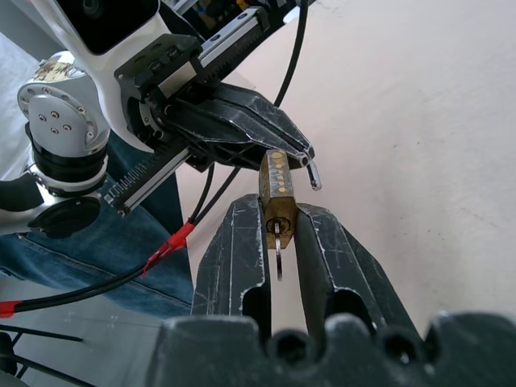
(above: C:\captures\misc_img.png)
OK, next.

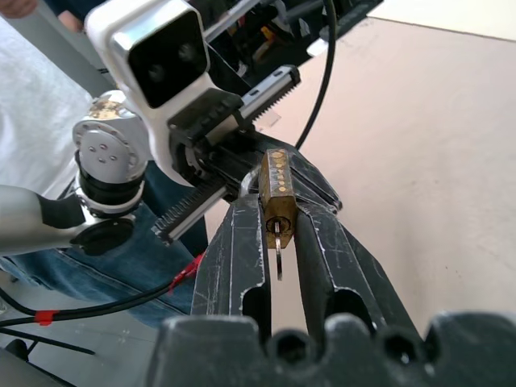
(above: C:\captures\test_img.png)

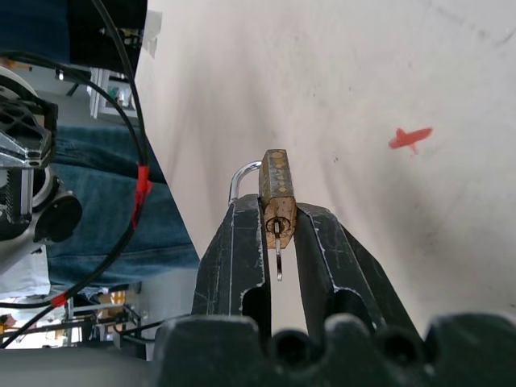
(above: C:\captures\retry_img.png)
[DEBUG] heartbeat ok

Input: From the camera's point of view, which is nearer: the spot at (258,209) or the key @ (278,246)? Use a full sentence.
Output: Between the key @ (278,246) and the spot at (258,209), the nearer to the camera turns out to be the spot at (258,209).
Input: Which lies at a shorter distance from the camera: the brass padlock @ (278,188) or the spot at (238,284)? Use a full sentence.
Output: Between the spot at (238,284) and the brass padlock @ (278,188), the nearer to the camera turns out to be the spot at (238,284).
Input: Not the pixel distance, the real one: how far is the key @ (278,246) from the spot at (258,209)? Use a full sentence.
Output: The 3D distance between the key @ (278,246) and the spot at (258,209) comes to 27 millimetres.
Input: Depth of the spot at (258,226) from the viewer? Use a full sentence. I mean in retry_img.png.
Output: Along the camera's viewing axis, the spot at (258,226) is 77 millimetres out.
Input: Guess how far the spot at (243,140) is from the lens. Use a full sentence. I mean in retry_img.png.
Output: Along the camera's viewing axis, the spot at (243,140) is 230 millimetres out.
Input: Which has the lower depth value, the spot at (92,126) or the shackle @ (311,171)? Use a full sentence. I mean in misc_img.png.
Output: Measured from the camera, the closer of the spot at (92,126) and the shackle @ (311,171) is the shackle @ (311,171).
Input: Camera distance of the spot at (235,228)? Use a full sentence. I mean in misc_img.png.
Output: From the lens, the spot at (235,228) is about 76 millimetres away.
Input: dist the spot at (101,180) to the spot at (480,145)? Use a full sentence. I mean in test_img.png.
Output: The distance of the spot at (101,180) from the spot at (480,145) is about 318 millimetres.
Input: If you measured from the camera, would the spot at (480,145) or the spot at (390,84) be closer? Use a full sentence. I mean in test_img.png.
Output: Between the spot at (390,84) and the spot at (480,145), the nearer to the camera turns out to be the spot at (480,145).
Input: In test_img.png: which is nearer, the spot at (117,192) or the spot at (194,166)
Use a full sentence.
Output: Of the two, the spot at (117,192) and the spot at (194,166), the one nearest the camera is the spot at (194,166).
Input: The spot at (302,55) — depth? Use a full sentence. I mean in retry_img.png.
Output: Measured from the camera, the spot at (302,55) is 173 millimetres away.
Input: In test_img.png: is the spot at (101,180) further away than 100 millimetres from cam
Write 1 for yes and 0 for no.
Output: 1
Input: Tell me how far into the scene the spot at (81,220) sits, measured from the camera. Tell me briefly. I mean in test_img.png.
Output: The scene depth at the spot at (81,220) is 304 millimetres.
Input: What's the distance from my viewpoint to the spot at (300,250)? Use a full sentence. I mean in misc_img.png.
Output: The spot at (300,250) lies at roughly 83 millimetres from the camera.
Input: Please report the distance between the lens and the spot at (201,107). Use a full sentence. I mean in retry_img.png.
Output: The z-distance from the camera to the spot at (201,107) is 306 millimetres.
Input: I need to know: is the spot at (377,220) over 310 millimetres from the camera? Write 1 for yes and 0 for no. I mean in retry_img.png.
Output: 0
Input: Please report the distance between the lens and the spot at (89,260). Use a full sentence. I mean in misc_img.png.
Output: Relative to the camera, the spot at (89,260) sits at a depth of 546 millimetres.
